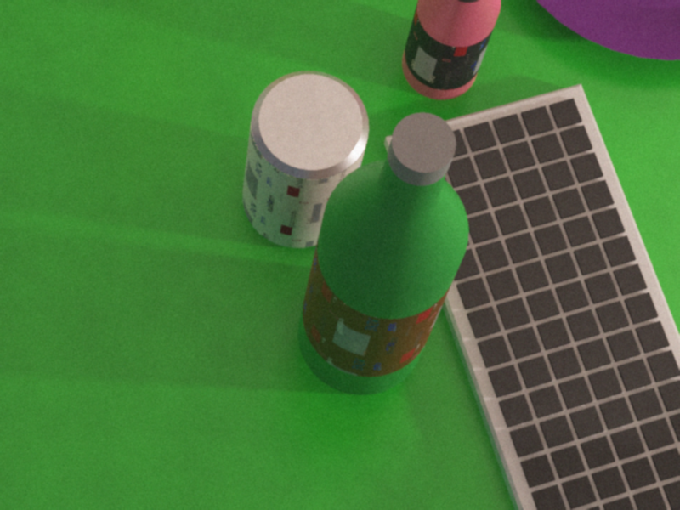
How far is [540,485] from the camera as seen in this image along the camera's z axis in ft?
3.931

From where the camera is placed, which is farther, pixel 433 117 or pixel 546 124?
pixel 546 124

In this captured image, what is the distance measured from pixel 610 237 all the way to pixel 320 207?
0.191 metres

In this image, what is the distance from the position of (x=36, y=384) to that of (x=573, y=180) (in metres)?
0.349

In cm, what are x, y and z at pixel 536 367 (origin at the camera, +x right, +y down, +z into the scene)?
(11.7, 6.7, 121.9)

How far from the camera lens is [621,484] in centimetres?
119.9

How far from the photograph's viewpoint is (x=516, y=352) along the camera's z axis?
1.221 m

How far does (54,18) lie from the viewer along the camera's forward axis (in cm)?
128.5

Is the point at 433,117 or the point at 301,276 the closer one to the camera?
the point at 433,117

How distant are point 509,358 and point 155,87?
27.8cm

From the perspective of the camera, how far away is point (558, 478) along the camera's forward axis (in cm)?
120.1

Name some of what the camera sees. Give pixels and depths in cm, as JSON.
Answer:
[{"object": "bottle", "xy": [384, 262], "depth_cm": 102.8}]

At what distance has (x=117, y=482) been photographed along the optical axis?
1191mm

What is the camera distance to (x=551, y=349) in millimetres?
1227

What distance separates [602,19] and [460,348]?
0.784ft

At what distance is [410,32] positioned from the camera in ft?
4.119

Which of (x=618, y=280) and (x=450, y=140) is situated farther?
(x=618, y=280)

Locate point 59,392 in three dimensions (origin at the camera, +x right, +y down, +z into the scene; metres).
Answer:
(-0.165, 0.081, 1.206)
